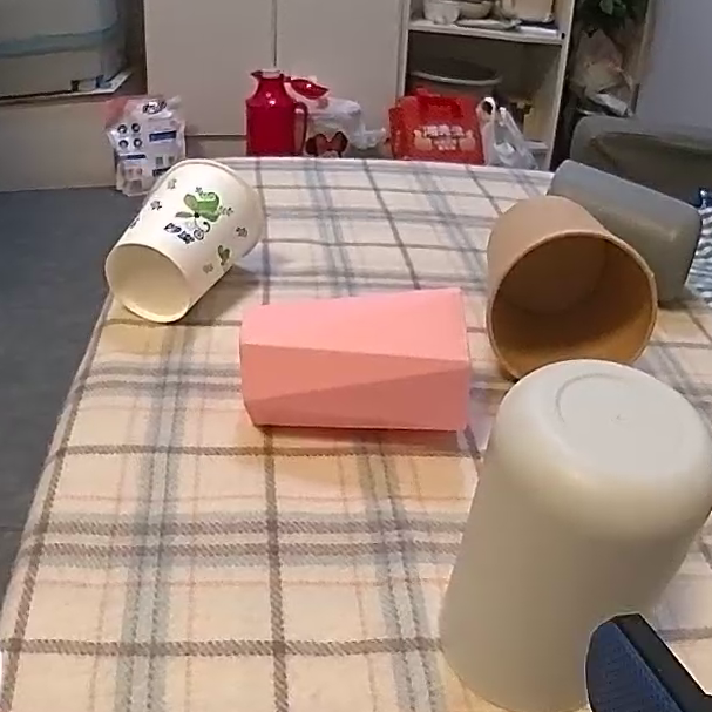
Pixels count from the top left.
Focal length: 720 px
The estimated width of the white cup at 202,216 is six centimetres.
The distance from the camera to the white cup at 202,216 is thirty-nine centimetres.
In real life, the white cup at 202,216 is about ten centimetres long.
